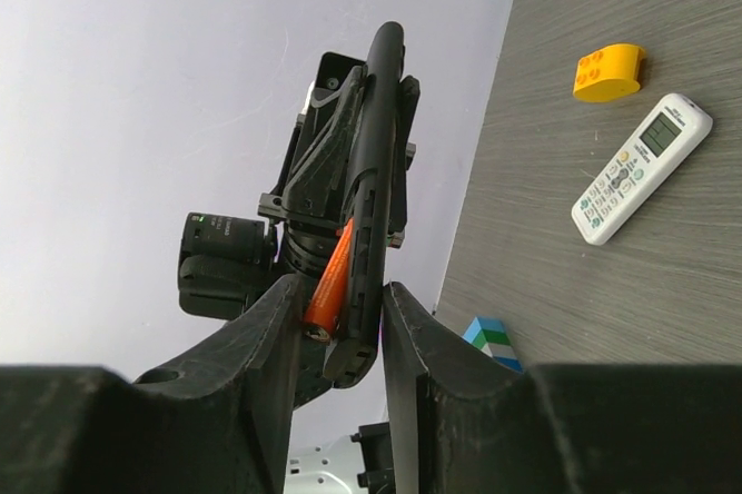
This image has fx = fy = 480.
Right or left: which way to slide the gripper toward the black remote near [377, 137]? Pretty sure it's right.
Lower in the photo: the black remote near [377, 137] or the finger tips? In the photo, the finger tips appear lower than the black remote near [377, 137].
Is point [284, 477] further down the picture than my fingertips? Yes.
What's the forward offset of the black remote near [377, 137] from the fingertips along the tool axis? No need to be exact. 0.05 metres ahead.
